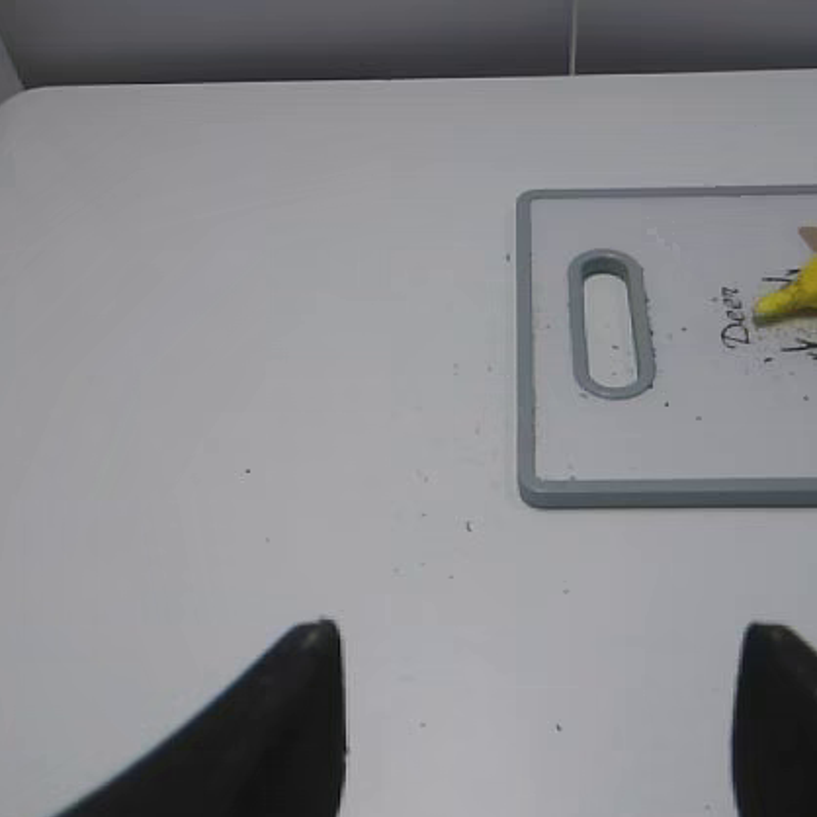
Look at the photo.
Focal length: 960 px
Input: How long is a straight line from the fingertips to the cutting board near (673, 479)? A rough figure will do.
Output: 31cm.
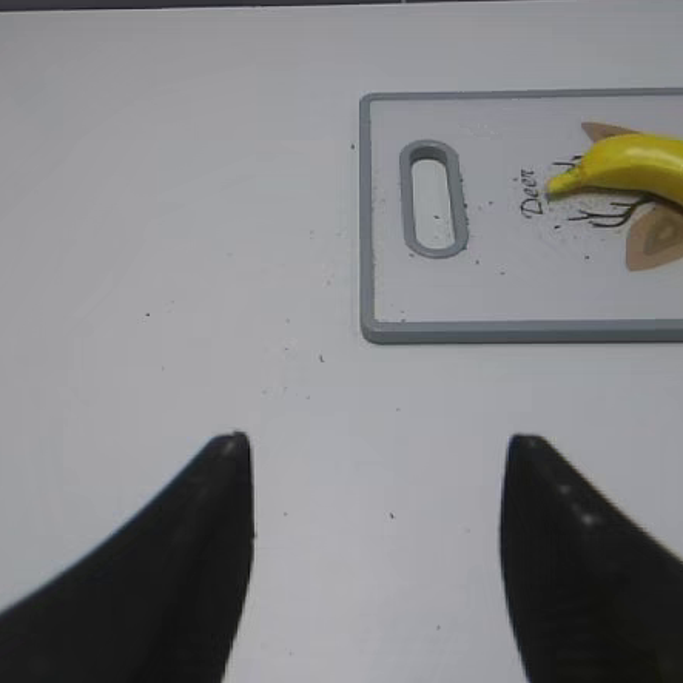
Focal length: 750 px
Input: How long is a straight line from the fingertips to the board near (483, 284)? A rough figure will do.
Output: 33cm.
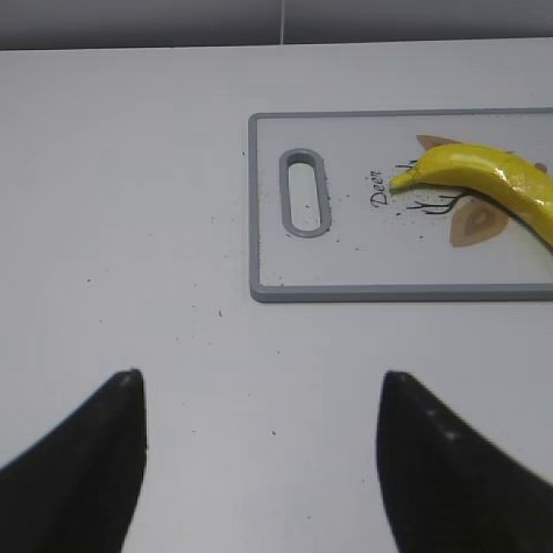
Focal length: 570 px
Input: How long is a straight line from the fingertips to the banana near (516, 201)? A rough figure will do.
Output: 40cm.
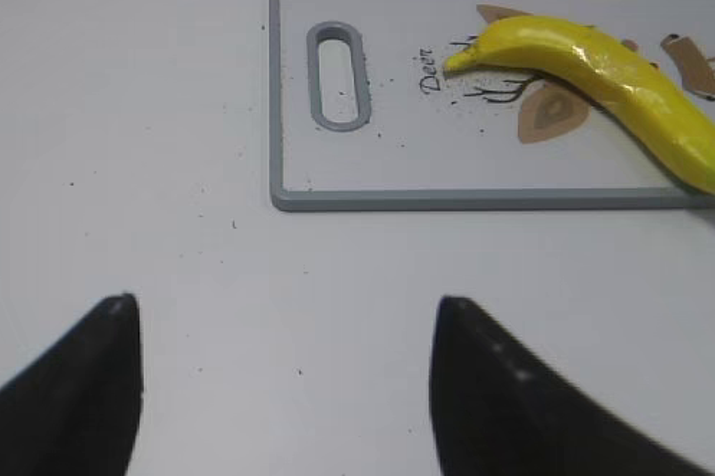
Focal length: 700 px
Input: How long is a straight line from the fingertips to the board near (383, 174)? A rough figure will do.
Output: 32cm.
